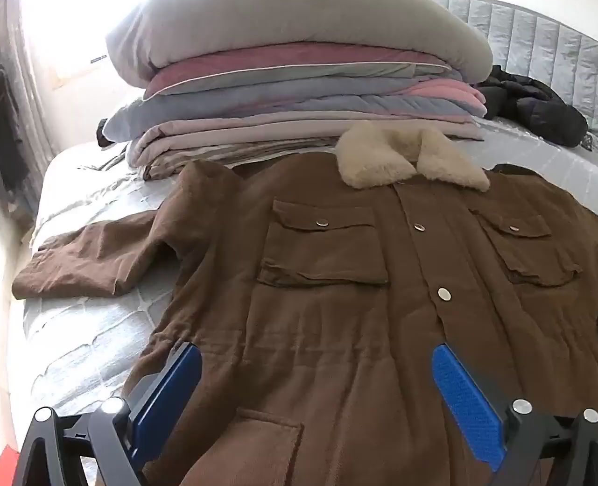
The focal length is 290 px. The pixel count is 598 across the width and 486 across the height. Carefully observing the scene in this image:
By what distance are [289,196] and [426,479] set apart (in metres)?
0.348

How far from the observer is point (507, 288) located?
246mm

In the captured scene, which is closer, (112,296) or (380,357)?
(380,357)

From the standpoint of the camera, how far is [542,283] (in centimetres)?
23.8

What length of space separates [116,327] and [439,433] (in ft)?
1.013

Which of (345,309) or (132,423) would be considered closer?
(132,423)

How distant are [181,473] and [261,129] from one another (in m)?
0.572

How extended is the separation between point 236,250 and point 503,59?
1.799 meters

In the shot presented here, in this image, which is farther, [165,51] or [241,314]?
[165,51]

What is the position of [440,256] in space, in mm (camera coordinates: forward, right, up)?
(295, 157, -13)

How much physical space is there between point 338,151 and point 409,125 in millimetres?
248

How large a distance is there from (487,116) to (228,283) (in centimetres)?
112.4

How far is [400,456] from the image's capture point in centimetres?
13.3

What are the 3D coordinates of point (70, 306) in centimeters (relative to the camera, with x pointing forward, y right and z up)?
(26.8, -28.5, -7.0)

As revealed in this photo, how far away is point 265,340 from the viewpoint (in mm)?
218

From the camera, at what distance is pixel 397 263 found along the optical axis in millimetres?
291

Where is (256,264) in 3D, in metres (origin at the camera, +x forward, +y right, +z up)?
(0.292, -0.043, -0.021)

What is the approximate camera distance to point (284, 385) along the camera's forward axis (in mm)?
191

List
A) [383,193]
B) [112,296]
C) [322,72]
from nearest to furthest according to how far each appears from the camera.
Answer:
[112,296] → [383,193] → [322,72]

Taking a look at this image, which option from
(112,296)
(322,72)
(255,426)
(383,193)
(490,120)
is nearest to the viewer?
(255,426)

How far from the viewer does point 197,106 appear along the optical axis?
1.776ft

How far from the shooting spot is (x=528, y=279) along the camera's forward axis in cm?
24.7

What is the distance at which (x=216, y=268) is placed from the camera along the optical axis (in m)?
0.278
